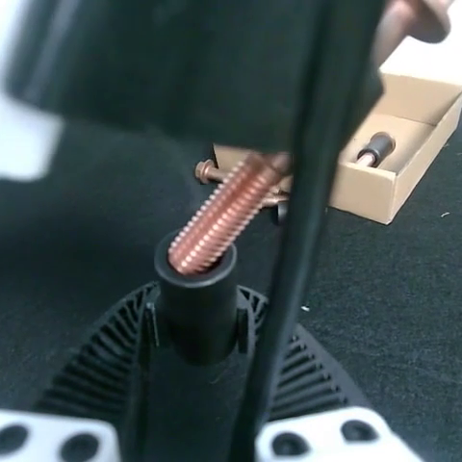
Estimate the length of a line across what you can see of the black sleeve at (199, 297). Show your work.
Physical span ≈ 1.8 cm
Endpoints: (161, 297), (236, 297)
Span in the image = 236 - 161 = 75 px
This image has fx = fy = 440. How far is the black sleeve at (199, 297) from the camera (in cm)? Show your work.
Depth = focal length · physical span / span in the image = 440 · 1.8 / 75 = 10.6 cm
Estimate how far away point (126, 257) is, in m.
0.306
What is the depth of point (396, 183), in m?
0.273
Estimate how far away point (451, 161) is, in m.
0.361
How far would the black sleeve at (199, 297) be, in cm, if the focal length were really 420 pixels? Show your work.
Depth = focal length · physical span / span in the image = 420 · 1.8 / 75 = 10.1 cm
